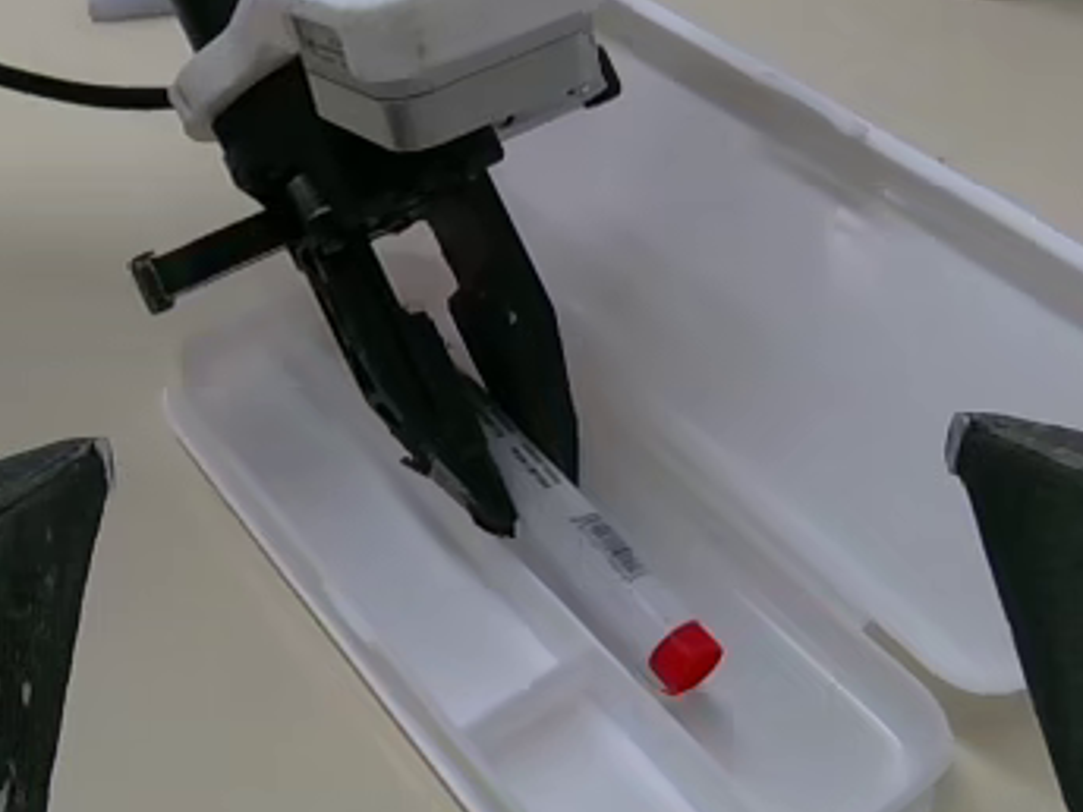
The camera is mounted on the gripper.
[INFO] the marker near 574,549 width across (mm): 21
[INFO] approx. length of the marker near 574,549 (mm): 65
[INFO] the marker near 574,549 distance to camera (mm): 276
